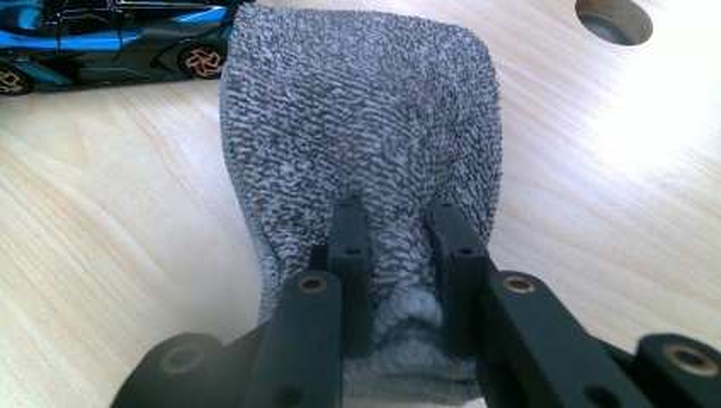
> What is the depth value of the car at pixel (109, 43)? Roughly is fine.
The distance between the lens and the car at pixel (109, 43) is 0.16 meters.
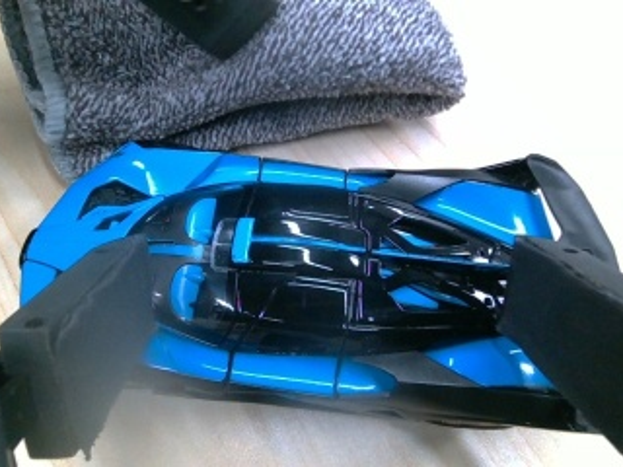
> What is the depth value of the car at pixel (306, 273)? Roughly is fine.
The distance between the lens and the car at pixel (306, 273) is 0.09 meters.
